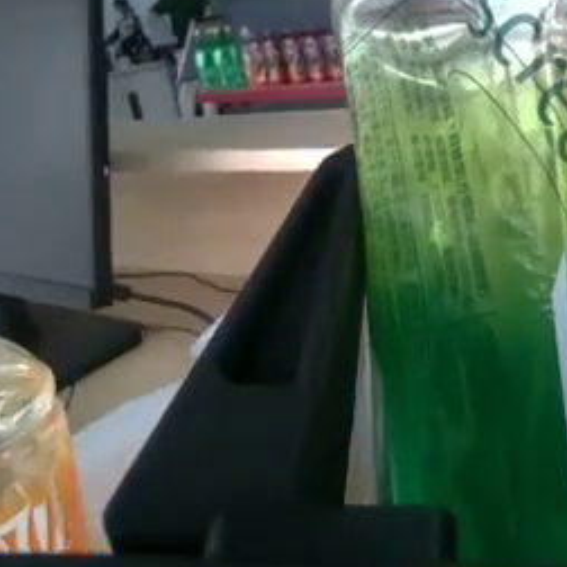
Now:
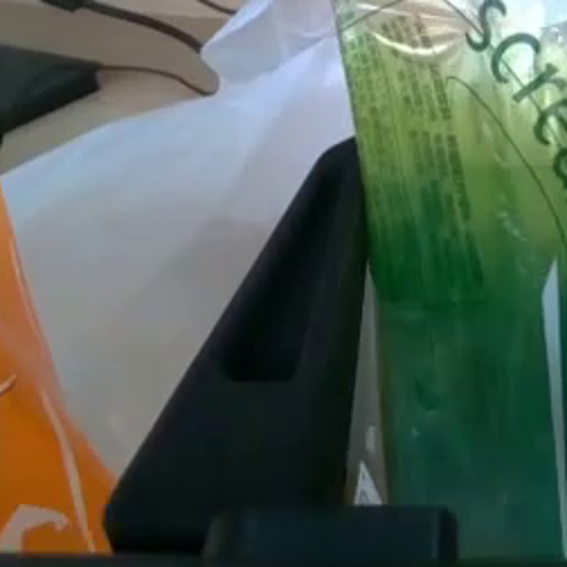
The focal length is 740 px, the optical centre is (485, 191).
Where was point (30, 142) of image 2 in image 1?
[93, 392]
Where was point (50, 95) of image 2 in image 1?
[106, 351]
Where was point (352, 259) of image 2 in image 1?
on the gripper
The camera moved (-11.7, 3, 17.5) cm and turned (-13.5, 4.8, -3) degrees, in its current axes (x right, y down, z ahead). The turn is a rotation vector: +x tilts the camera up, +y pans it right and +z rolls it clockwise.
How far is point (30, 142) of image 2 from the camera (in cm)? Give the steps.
Same point in image 1: (93, 392)
Lens distortion: small
Corrected for the turn = (93, 392) rotated by (13.5, -4.8, 3) degrees = (18, 196)
Shift in y = 196 - 142 = 54 px
Pixels from centre = 196 - 191 = 5 px
Depth = (focal length * move down - pixels from centre * move ahead) / shift = (740 * 3 - 5 * 17.5) / 54 = (2220 - 87.5) / 54 = 2132.5 / 54 = 39.5 cm
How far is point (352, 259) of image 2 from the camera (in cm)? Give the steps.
Same point in image 1: it moves with the camera, so can't triangulate
Depth by eye ≈ 10.4 cm
